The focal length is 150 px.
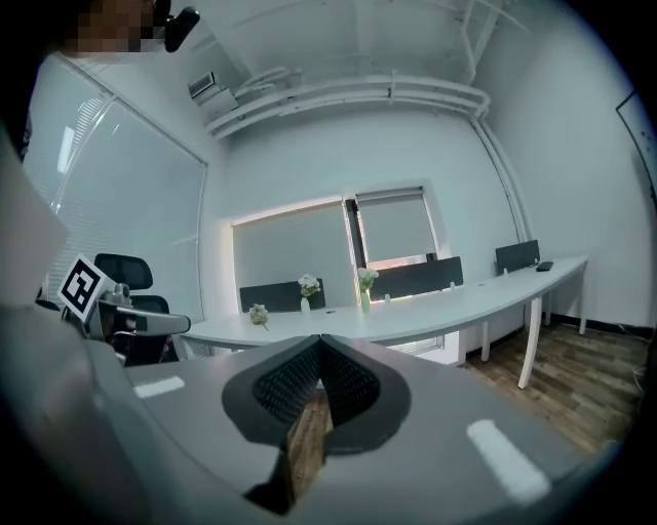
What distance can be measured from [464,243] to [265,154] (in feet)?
7.138

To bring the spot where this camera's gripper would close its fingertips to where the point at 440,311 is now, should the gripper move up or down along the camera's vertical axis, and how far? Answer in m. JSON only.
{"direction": "down", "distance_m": 0.204}

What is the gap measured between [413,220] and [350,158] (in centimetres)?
84.0

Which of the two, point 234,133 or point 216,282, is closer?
point 216,282

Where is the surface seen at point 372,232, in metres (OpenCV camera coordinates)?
(0.416, -0.256, 1.392)

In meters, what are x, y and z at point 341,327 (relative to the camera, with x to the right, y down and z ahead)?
(0.070, 0.336, 0.728)

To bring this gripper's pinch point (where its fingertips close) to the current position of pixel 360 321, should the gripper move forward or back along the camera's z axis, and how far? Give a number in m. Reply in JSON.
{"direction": "forward", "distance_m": 0.669}

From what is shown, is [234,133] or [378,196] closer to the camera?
[378,196]

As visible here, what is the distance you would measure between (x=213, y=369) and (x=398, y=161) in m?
1.688

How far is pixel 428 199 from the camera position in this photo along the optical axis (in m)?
1.274

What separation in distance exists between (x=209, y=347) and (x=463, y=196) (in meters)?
2.701

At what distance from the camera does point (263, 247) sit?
149.9 cm

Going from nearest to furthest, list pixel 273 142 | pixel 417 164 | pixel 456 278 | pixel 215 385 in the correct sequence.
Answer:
1. pixel 215 385
2. pixel 456 278
3. pixel 417 164
4. pixel 273 142

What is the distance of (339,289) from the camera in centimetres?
135.7

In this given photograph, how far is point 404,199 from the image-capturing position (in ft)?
4.499

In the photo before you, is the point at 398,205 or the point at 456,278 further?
the point at 398,205

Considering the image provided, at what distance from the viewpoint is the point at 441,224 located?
1.146 metres

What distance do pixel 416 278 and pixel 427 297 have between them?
0.170 m

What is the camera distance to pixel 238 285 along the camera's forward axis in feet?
4.960

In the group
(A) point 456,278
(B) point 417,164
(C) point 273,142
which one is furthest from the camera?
(C) point 273,142

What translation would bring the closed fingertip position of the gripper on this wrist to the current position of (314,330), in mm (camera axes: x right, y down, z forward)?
(-56, 303, 630)

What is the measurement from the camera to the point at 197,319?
105.4cm

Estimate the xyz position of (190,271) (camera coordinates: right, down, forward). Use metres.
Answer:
(-1.170, 0.098, 1.073)

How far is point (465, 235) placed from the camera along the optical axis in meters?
1.090

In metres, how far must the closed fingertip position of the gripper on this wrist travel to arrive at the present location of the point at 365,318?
0.788

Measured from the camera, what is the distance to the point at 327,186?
1306 millimetres

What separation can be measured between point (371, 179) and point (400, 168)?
1.037 feet
